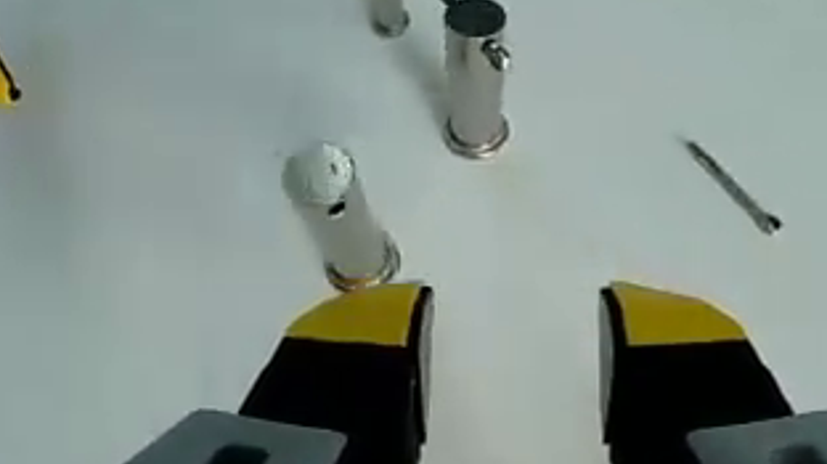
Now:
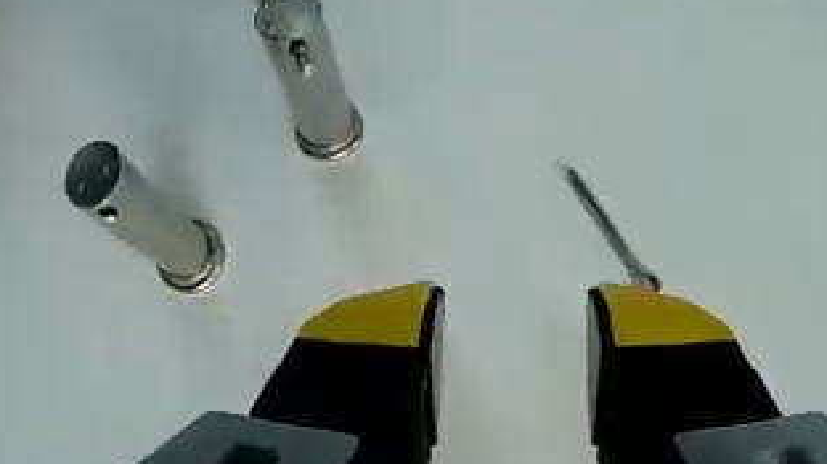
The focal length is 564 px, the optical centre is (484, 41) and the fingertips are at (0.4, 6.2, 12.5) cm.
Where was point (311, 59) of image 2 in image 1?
[501, 57]
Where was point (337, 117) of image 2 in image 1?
[491, 117]
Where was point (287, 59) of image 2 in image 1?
[476, 59]
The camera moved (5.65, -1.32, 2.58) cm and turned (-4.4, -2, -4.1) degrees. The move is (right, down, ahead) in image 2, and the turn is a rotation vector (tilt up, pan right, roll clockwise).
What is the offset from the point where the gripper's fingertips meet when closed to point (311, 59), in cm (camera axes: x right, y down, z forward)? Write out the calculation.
Match in image 1: (501, 57)
Lens distortion: small
Corrected for the turn = (501, 57) rotated by (4.4, 2, 4.1) degrees = (521, 16)
Disparity in x = 521 − 311 = 210 px
Pixels from centre = 521 − 484 = 37 px
Depth = (focal length × move right − pixels from centre × move ahead) / disparity = (564 × 5.65 − 37 × 2.58) / 210 = (3186.6 − 95.46) / 210 = 3091.14 / 210 = 14.7 cm
Right of the camera ≈ -4.7 cm
Down from the camera ≈ 0.5 cm
From the fingertips = (right, down, depth) − fingertips = (-4.7, 0.5, 14.7) − (0.4, 6.2, 12.5) = (-5.1, -5.7, 2.2) cm
If I closed now, would that point be between the fingertips? no
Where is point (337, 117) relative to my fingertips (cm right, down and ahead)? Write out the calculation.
Match in image 1: (491, 117)
Lens distortion: small
Corrected for the turn = (491, 117) rotated by (4.4, 2, 4.1) degrees = (507, 74)
Disparity in x = 507 − 337 = 170 px
Pixels from centre = 507 − 484 = 23 px
Depth = (focal length × move right − pixels from centre × move ahead) / disparity = (564 × 5.65 − 23 × 2.58) / 170 = (3186.6 − 59.34) / 170 = 3127.26 / 170 = 18.4 cm
Right of the camera ≈ -4.9 cm
Down from the camera ≈ 2.6 cm
From the fingertips = (right, down, depth) − fingertips = (-4.9, 2.6, 18.4) − (0.4, 6.2, 12.5) = (-5.3, -3.6, 5.9) cm
If I closed now, would that point be between the fingertips? no
